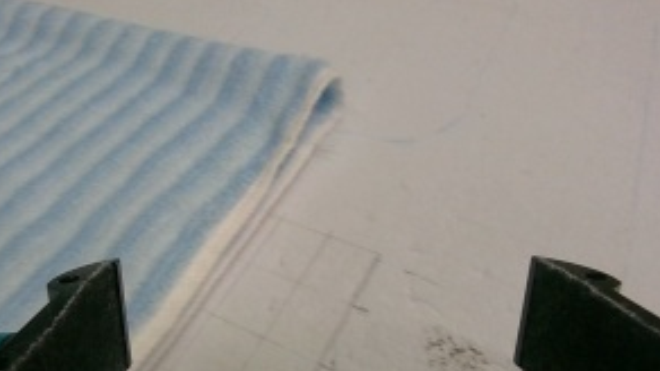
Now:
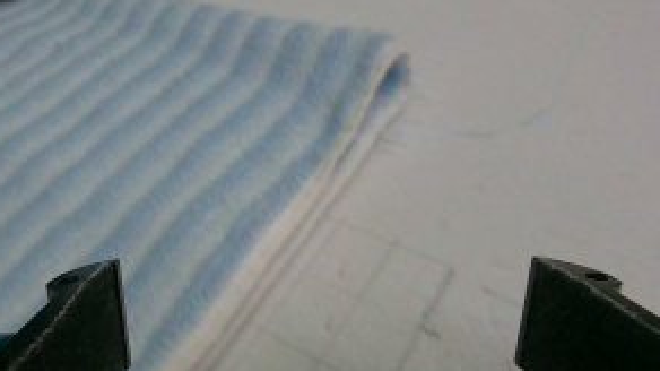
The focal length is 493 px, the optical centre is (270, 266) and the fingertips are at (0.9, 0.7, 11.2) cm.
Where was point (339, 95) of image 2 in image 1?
[281, 112]
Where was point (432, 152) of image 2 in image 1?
[362, 159]
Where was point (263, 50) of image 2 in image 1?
[212, 73]
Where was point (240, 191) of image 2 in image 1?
[191, 196]
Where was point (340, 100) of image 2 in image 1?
[281, 116]
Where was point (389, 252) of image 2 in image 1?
[324, 243]
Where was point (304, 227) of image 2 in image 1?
[249, 225]
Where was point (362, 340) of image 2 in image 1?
[301, 318]
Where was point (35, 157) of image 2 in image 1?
out of view
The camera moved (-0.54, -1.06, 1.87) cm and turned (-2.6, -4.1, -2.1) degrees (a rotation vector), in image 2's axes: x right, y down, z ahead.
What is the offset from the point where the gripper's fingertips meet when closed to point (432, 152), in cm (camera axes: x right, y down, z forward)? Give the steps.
Same point in image 1: (362, 159)
Lens distortion: small
Corrected for the turn = (362, 159) rotated by (2.6, 4.1, 2.1) degrees = (405, 138)
Shift in x = 405 - 432 = -27 px
Pixels from centre = 405 - 270 = 135 px
Depth = (focal length * move right - pixels from centre * move ahead) / shift = (493 * (-0.54) - 135 * 1.87) / (-27) = (-266.22 - 252.45) / (-27) = -518.67 / (-27) = 19.2 cm
Right of the camera = (x - centre x) * depth / focal length = (432 - 270) * 19.2 / 493 = 6.3 cm
Down from the camera = (y - centre y) * depth / focal length = (152 - 266) * 19.2 / 493 = -4.4 cm
Offset = (right, down, depth) - fingertips = (6.3, -4.4, 19.2) - (0.9, 0.7, 11.2) = (5.4, -5.1, 8.0) cm
Between the fingers? no
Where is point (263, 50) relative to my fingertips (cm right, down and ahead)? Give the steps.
Same point in image 1: (212, 73)
Lens distortion: small
Corrected for the turn = (212, 73) rotated by (2.6, 4.1, 2.1) degrees = (254, 46)
Shift in x = 254 - 263 = -9 px, too small to triangulate
Estimated depth ~ 21.2 cm
Right of the camera = (x - centre x) * depth / focal length = (263 - 270) * 21.2 / 493 = -0.3 cm
Down from the camera = (y - centre y) * depth / focal length = (50 - 266) * 21.2 / 493 = -9.3 cm
Offset = (right, down, depth) - fingertips = (-0.3, -9.3, 21.2) - (0.9, 0.7, 11.2) = (-1.2, -10.0, 10.0) cm
Between the fingers? no
